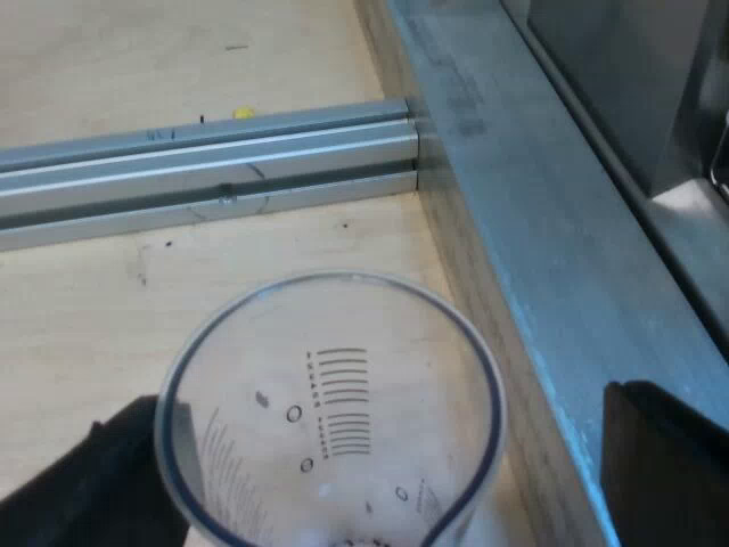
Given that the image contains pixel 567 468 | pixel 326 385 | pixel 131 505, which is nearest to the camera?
pixel 131 505

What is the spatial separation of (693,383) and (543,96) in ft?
0.43

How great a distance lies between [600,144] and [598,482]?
0.13m

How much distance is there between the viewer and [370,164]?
0.957 feet

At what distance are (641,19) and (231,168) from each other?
6.16 inches

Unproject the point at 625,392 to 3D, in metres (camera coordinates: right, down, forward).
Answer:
(0.040, 0.016, 0.110)

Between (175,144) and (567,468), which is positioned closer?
(567,468)

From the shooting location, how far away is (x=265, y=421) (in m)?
0.14

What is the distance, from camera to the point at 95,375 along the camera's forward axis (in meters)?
0.24

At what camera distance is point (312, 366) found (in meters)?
0.14

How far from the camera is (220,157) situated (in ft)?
0.91

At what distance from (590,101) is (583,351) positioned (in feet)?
0.38

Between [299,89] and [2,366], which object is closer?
[2,366]

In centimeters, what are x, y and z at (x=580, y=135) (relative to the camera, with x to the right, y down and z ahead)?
(7.4, -5.6, 24.8)

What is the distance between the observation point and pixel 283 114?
0.29m

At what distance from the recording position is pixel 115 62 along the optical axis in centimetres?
38.1

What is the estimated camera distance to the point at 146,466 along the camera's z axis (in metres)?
0.10

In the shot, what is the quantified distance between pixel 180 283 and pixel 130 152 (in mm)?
58

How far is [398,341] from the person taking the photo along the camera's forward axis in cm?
13.5

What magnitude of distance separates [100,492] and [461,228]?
0.554ft

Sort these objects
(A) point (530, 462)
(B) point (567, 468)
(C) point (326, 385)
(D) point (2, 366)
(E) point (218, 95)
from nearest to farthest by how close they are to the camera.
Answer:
(C) point (326, 385) → (B) point (567, 468) → (A) point (530, 462) → (D) point (2, 366) → (E) point (218, 95)

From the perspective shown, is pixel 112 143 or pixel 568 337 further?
pixel 112 143

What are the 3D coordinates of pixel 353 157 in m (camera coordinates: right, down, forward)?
(-0.008, -0.055, 0.285)
